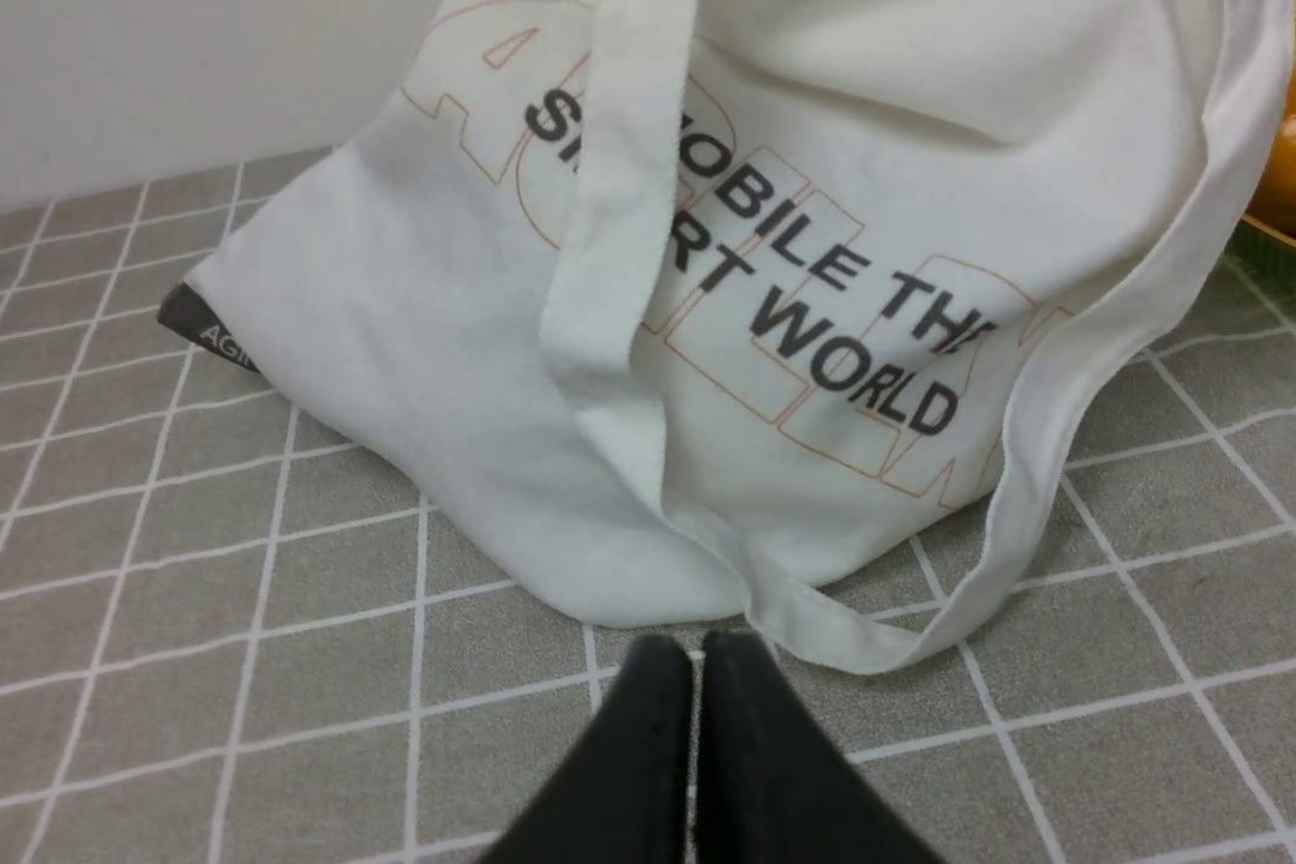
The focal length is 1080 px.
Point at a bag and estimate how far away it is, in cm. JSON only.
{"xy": [718, 280], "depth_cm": 25.0}
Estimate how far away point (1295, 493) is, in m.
0.300
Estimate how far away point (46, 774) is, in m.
0.285
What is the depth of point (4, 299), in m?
0.478
